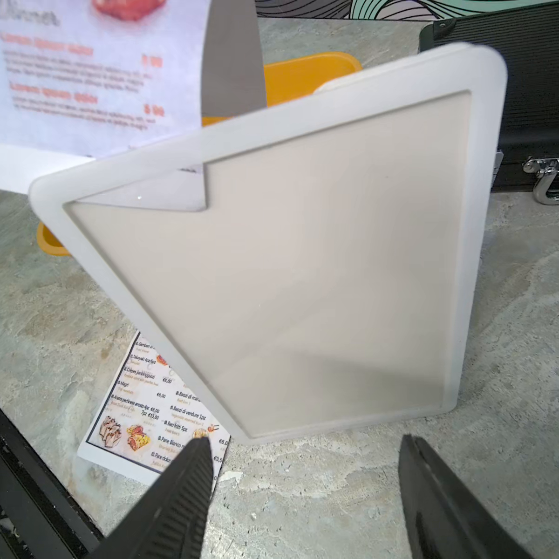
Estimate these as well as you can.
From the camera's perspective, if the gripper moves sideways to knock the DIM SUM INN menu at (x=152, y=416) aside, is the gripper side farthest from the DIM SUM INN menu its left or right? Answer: right
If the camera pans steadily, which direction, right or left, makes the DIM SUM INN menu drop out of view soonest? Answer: right
